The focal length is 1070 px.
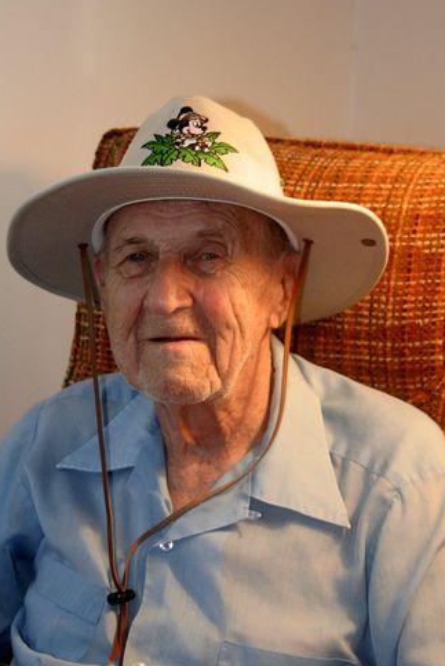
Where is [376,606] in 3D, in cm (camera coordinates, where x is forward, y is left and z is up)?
(116, -17, -29)

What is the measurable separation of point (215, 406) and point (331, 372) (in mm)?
166

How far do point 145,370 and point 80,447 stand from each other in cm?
19

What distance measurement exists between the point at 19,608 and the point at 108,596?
23cm

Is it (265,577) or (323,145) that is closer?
(265,577)

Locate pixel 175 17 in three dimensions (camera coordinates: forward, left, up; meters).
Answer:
(2.13, 0.09, 0.63)

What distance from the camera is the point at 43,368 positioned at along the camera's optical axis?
6.76ft

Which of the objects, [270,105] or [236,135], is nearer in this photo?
[236,135]

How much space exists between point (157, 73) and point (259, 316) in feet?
3.25

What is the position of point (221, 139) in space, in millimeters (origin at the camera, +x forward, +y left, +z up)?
(1272, 2, 230)

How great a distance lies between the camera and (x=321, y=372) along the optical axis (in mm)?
1359

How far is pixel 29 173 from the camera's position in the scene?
77.0 inches

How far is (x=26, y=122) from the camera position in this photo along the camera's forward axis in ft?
6.32

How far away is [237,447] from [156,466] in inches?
4.1

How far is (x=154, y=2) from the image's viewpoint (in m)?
2.09

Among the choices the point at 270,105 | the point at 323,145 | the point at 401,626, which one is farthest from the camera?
the point at 270,105

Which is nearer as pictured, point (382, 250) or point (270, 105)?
point (382, 250)

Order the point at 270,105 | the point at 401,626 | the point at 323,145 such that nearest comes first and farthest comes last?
1. the point at 401,626
2. the point at 323,145
3. the point at 270,105

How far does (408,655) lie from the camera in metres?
1.12

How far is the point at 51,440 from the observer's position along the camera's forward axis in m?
1.39

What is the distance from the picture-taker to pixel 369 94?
2.37m

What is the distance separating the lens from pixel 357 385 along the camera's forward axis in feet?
4.36

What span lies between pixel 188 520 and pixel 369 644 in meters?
0.24
